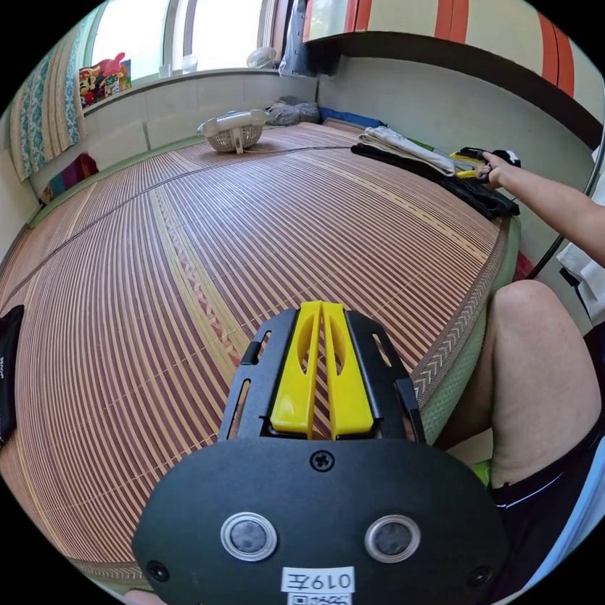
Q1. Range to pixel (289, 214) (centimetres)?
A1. 36.8 centimetres.

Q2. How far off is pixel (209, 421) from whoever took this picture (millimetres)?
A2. 161 millimetres.

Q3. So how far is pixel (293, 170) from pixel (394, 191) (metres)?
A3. 0.296 metres.

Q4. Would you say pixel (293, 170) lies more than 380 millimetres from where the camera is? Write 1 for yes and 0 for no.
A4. 1

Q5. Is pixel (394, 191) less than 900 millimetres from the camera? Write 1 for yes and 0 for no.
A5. 1

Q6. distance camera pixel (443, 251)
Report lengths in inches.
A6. 13.2 inches.

